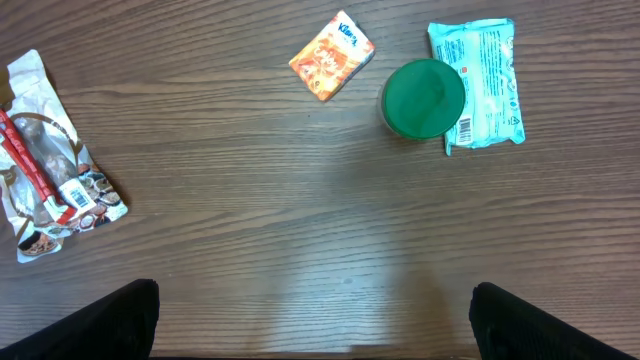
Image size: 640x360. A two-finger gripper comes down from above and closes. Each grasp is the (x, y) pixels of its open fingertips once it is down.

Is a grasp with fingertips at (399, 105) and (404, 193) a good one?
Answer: No

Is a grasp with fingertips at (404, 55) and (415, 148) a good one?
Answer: Yes

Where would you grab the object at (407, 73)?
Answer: [[408, 53], [426, 147]]

